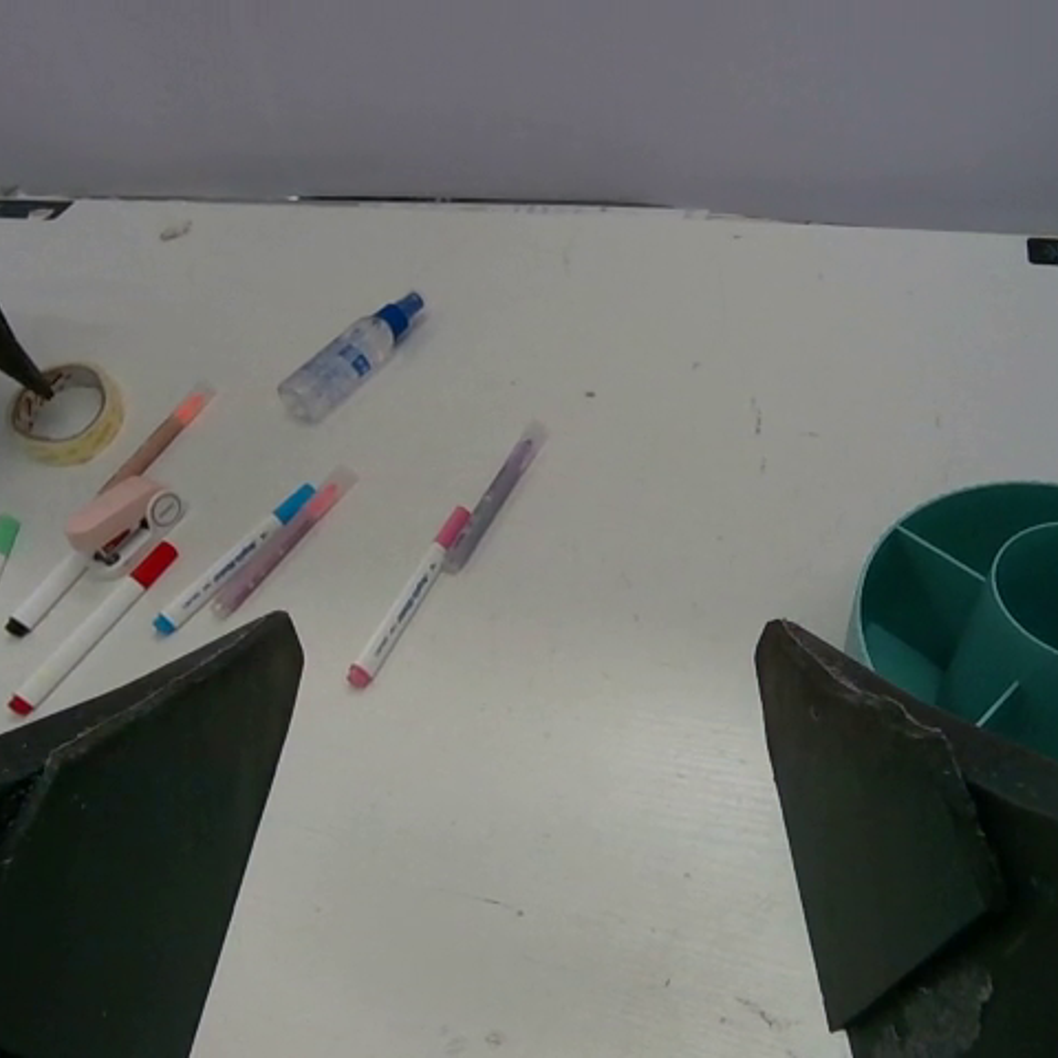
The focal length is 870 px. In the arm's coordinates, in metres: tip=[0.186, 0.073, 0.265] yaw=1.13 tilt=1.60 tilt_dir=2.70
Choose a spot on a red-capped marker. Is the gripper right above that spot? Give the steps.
Red-capped marker: pixel (49, 673)
Going straight down, the gripper lands at: (636, 1002)
Gap right in the image ≈ -0.315 m
Gap up in the image ≈ 0.169 m
Image right, in the arm's axes = (cos(yaw), sin(yaw)) = (cos(1.13), sin(1.13)) = (0.427, 0.904)
Image up, in the arm's axes = (-sin(yaw), cos(yaw)) = (-0.904, 0.427)
Move = gap right · image right + gap up · image up = -0.315 · (0.427, 0.904) + 0.169 · (-0.904, 0.427) = (-0.287, -0.213) m
Target = tip + move = (0.186, 0.073) + (-0.287, -0.213) = (-0.101, -0.140) m
Distance to move = √((-0.287)² + (-0.213)²) = 0.357 m
Lined up (within 0.02 m)? 0.357 ≥ 0.02, so no
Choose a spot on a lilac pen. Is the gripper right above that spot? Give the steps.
Lilac pen: pixel (534, 435)
Going straight down, the gripper lands at: (636, 1002)
Gap right in the image ≈ -0.048 m
Gap up in the image ≈ 0.328 m
Image right, in the arm's axes = (cos(yaw), sin(yaw)) = (cos(1.13), sin(1.13)) = (0.427, 0.904)
Image up, in the arm's axes = (-sin(yaw), cos(yaw)) = (-0.904, 0.427)
Move = gap right · image right + gap up · image up = -0.048 · (0.427, 0.904) + 0.328 · (-0.904, 0.427) = (-0.317, 0.097) m
Target = tip + move = (0.186, 0.073) + (-0.317, 0.097) = (-0.131, 0.170) m
Distance to move = √((-0.317)² + 0.097²) = 0.332 m
Lined up (within 0.02 m)? 0.332 ≥ 0.02, so no
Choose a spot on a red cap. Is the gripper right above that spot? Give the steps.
Red cap: pixel (162, 552)
Going straight down, the gripper lands at: (636, 1002)
Gap right in the image ≈ -0.274 m
Gap up in the image ≈ 0.250 m
Image right, in the arm's axes = (cos(yaw), sin(yaw)) = (cos(1.13), sin(1.13)) = (0.427, 0.904)
Image up, in the arm's axes = (-sin(yaw), cos(yaw)) = (-0.904, 0.427)
Move = gap right · image right + gap up · image up = -0.274 · (0.427, 0.904) + 0.250 · (-0.904, 0.427) = (-0.343, -0.141) m
Target = tip + move = (0.186, 0.073) + (-0.343, -0.141) = (-0.157, -0.068) m
Distance to move = √((-0.343)² + (-0.141)²) = 0.371 m
Lined up (within 0.02 m)? 0.371 ≥ 0.02, so no
